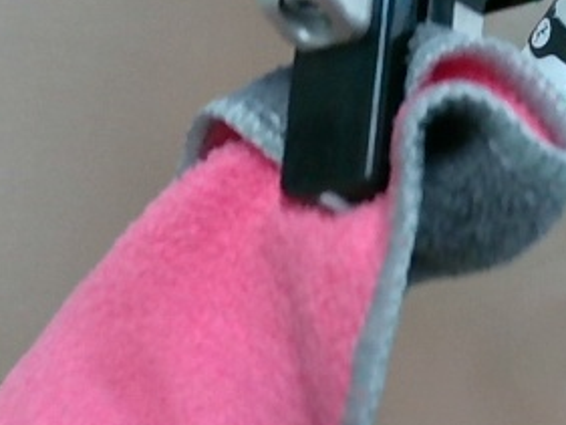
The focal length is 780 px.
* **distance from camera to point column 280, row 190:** 7.0 inches.
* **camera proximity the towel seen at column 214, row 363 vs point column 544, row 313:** The towel seen at column 214, row 363.
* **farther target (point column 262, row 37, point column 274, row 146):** Point column 262, row 37.
